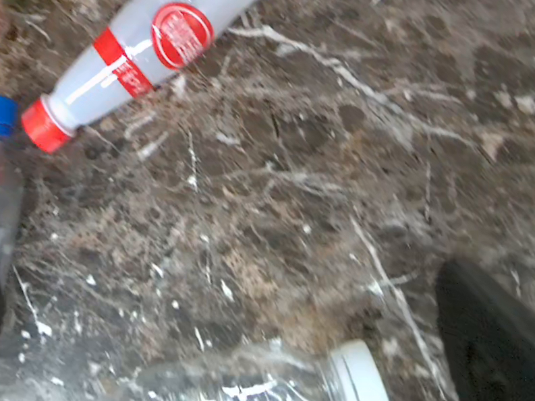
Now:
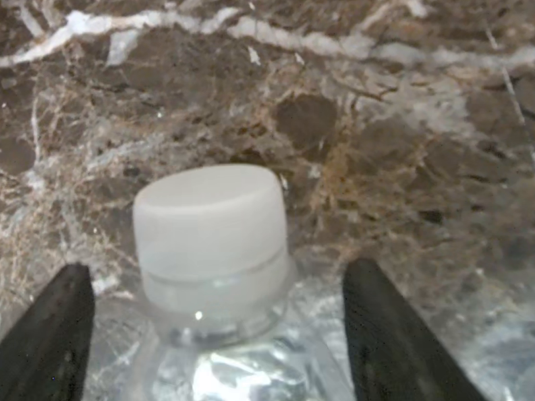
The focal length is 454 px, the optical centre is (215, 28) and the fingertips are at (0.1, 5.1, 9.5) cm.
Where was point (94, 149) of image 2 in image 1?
[252, 83]
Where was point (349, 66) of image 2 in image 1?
[375, 104]
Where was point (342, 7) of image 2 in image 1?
[380, 82]
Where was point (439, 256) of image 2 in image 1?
[383, 186]
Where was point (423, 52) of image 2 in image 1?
[403, 111]
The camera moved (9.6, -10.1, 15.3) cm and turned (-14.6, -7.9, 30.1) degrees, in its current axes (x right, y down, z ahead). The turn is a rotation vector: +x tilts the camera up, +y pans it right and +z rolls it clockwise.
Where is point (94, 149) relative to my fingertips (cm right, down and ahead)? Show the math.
In image 1: (252, 83)
Lens distortion: small
Corrected for the turn = (252, 83) rotated by (14.6, 7.9, -30.1) degrees = (307, -72)
Parallax in y = -72 - 149 = -221 px
Pixels from centre = -72 - 28 = -100 px
Depth = (focal length * move down - pixels from centre * move ahead) / parallax = (454 * (-10.1) - (-100) * 15.3) / (-221) = (-4585.4 - (-1530)) / (-221) = -3055.4 / (-221) = 13.8 cm
Right of the camera: about -3.7 cm
Down from the camera: about 3.5 cm
Offset = (right, down, depth) - fingertips = (-3.7, 3.5, 13.8) - (0.1, 5.1, 9.5) = (-3.8, -1.6, 4.3) cm
Is that point where the fingertips would close? no
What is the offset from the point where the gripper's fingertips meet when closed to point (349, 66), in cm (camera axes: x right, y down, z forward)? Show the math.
In image 1: (375, 104)
Lens distortion: small
Corrected for the turn = (375, 104) rotated by (14.6, 7.9, -30.1) degrees = (437, -121)
Parallax in y = -121 - 66 = -187 px
Pixels from centre = -121 - 28 = -149 px
Depth = (focal length * move down - pixels from centre * move ahead) / parallax = (454 * (-10.1) - (-149) * 15.3) / (-187) = (-4585.4 - (-2279.7)) / (-187) = -2305.7 / (-187) = 12.3 cm
Right of the camera = (x - centre x) * depth / focal length = (349 - 215) * 12.3 / 454 = 3.6 cm
Down from the camera = (y - centre y) * depth / focal length = (66 - 28) * 12.3 / 454 = 1.0 cm
Offset = (right, down, depth) - fingertips = (3.6, 1.0, 12.3) - (0.1, 5.1, 9.5) = (3.5, -4.1, 2.8) cm
Is that point where the fingertips would close? no
